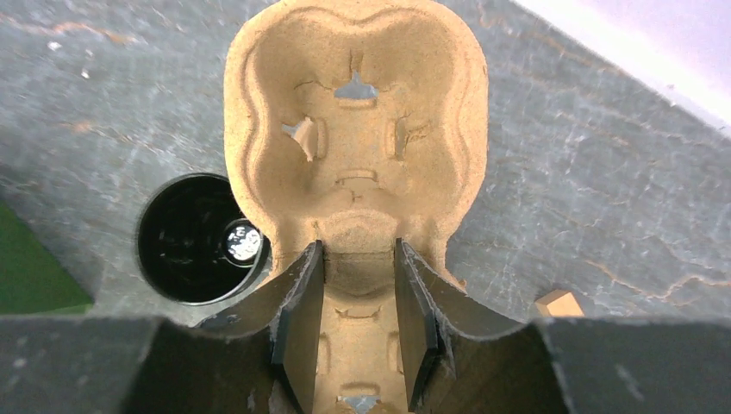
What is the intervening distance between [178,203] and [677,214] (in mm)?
444

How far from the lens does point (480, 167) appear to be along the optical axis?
149mm

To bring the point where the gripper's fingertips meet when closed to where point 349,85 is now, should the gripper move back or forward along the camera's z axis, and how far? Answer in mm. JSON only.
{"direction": "forward", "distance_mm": 38}

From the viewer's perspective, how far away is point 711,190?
1.168ft

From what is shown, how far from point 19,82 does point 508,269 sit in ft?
1.73

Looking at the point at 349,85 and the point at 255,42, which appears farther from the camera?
the point at 349,85

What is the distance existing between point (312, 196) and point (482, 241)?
22.6cm

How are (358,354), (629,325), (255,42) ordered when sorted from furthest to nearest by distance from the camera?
(358,354)
(255,42)
(629,325)

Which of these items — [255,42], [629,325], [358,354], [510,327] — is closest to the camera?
[629,325]

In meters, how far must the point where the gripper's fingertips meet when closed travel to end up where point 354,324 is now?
0.05

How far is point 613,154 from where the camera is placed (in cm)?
36.2

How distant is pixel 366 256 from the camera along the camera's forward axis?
15.0 centimetres

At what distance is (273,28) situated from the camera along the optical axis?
0.475 ft

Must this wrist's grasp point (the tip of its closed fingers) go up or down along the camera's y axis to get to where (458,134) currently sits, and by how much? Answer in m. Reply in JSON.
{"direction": "up", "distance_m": 0.046}

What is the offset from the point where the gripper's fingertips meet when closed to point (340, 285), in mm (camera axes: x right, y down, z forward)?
(-8, 14, 2)

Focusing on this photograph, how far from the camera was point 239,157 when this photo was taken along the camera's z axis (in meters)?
0.14

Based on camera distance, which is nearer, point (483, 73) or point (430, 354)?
point (430, 354)

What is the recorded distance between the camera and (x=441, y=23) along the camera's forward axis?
0.14 metres

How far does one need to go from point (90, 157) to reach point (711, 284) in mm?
613

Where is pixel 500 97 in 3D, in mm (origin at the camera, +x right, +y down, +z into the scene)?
(136, -110, 370)

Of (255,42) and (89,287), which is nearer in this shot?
(255,42)

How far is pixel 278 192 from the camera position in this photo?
0.16m

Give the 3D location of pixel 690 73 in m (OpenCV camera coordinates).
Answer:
(0.316, -0.130, 0.358)

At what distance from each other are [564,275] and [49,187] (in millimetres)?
509

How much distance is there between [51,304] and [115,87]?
21.7 centimetres

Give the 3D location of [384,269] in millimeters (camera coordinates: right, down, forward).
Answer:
(8, 25, 152)

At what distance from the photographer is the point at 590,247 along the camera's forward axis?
35.1 centimetres
